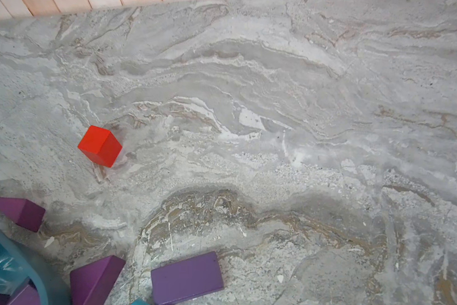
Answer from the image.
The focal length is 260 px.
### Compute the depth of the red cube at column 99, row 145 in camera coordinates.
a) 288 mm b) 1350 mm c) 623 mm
a) 288 mm

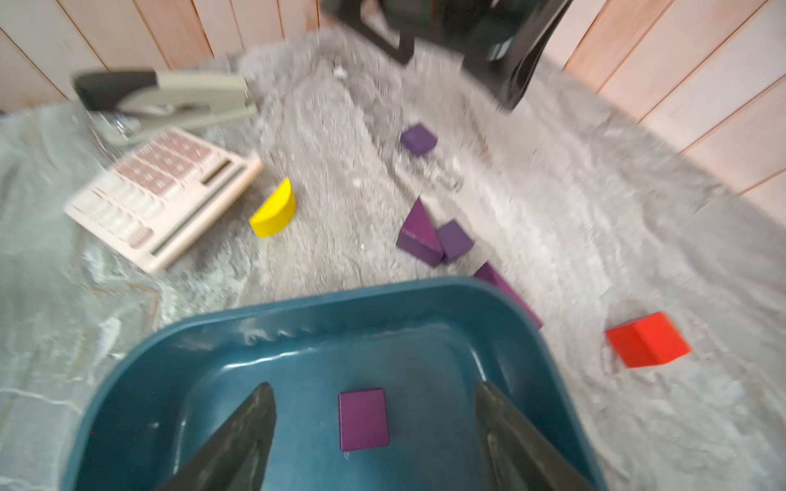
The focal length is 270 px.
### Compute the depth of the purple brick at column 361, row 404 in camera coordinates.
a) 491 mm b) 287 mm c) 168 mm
c) 168 mm

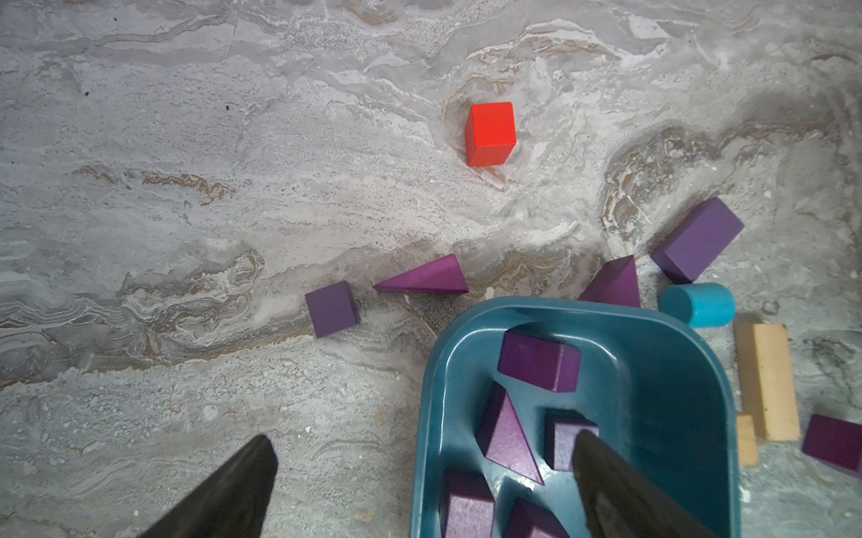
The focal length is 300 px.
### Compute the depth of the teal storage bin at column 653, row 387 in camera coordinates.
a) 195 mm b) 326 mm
a) 195 mm

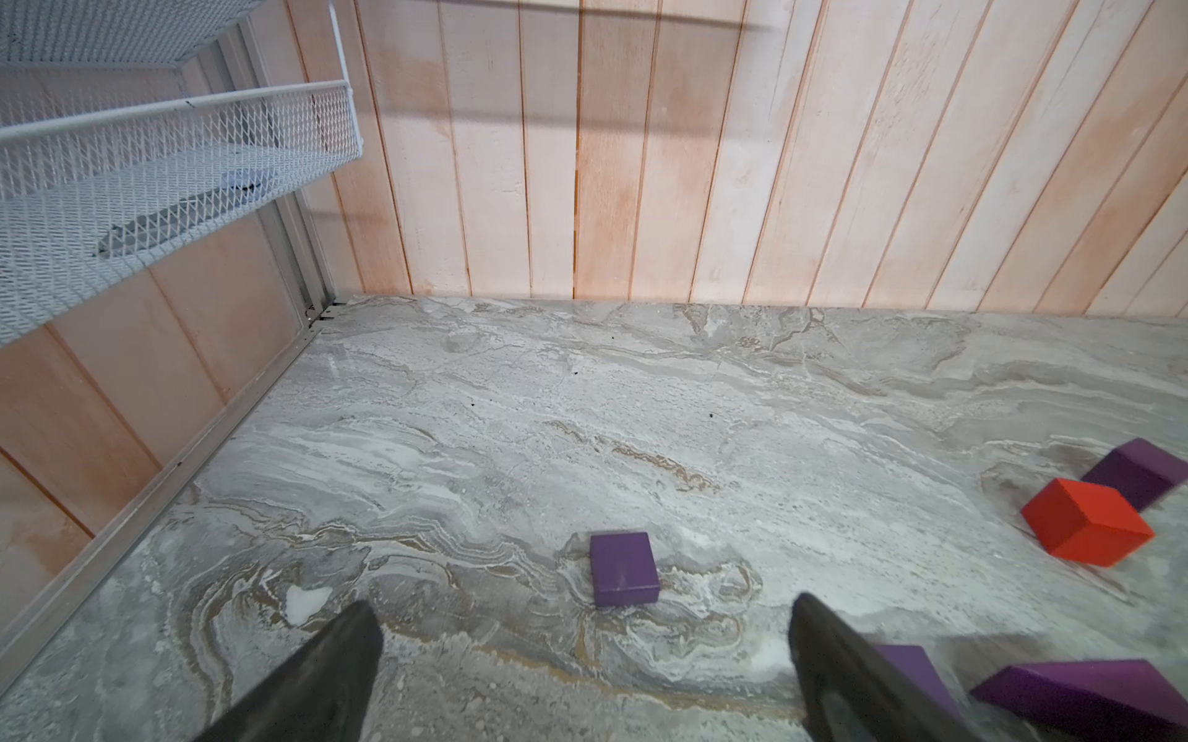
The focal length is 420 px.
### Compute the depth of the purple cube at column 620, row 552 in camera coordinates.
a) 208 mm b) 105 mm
a) 208 mm

